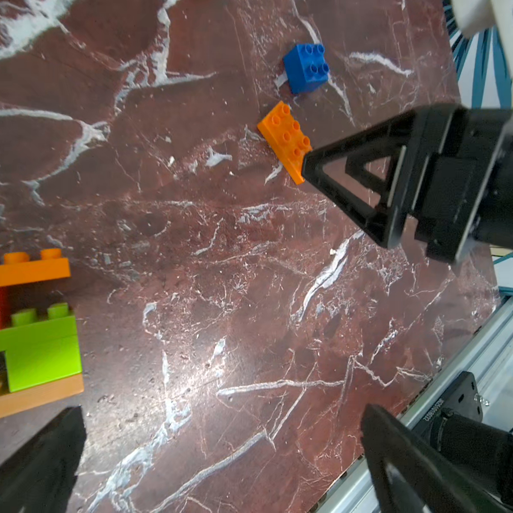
Query: teleop here, will the small blue brick at (306, 68) fit between the pads at 0.75 inches open?
1: No 2: Yes
Result: 1
